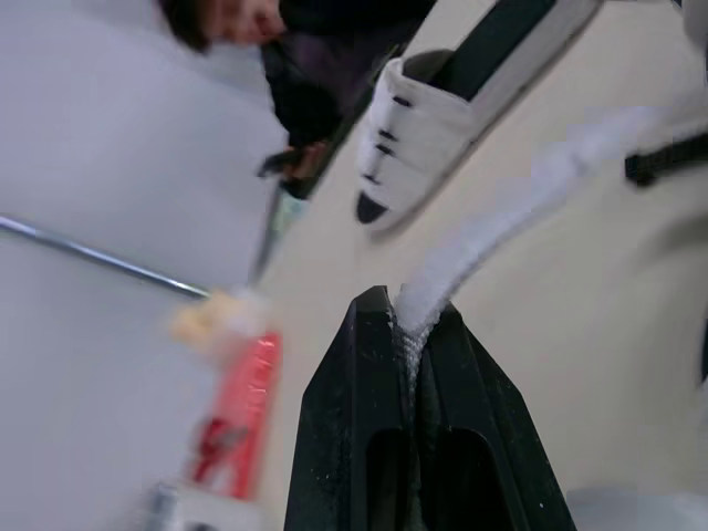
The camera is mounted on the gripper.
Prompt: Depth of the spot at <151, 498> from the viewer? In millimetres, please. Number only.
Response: 382

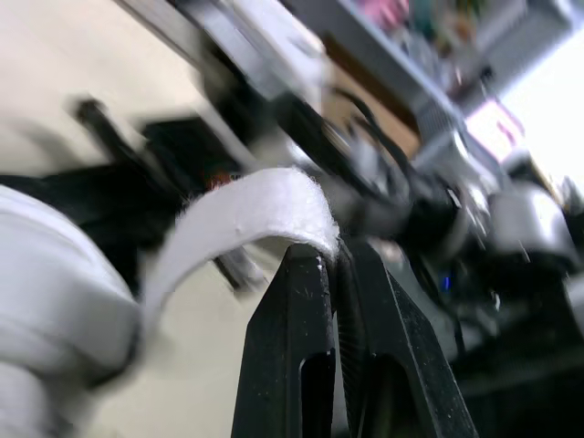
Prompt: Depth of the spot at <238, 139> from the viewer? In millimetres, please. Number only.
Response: 144

